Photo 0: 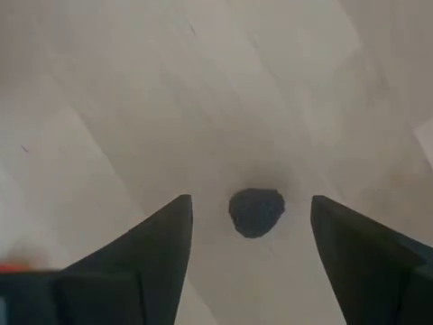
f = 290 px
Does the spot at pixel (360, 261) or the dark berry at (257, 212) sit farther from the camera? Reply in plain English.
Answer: The dark berry at (257, 212) is more distant.
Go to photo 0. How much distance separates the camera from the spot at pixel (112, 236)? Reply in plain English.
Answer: About 15.8 cm from the camera.
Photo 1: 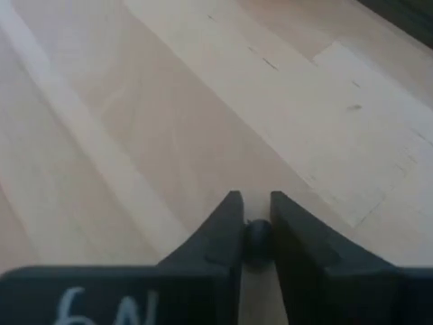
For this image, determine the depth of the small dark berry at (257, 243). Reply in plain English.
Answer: Estimated at 9.5 cm.
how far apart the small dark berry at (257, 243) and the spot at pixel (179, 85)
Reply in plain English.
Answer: Around 7.0 cm.
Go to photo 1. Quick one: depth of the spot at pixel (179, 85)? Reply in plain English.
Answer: Around 12.3 cm.
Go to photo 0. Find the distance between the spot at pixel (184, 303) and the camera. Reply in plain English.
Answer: I'd say 15.9 cm.
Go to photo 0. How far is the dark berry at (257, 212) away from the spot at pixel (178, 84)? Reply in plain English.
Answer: Best guess: 7.5 cm.
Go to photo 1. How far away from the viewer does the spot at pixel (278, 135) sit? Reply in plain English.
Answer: Around 11.2 cm.
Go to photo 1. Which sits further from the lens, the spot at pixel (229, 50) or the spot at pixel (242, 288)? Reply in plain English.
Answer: The spot at pixel (229, 50) is the farther one.
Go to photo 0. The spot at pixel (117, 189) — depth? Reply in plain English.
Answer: 15.6 cm from the camera.
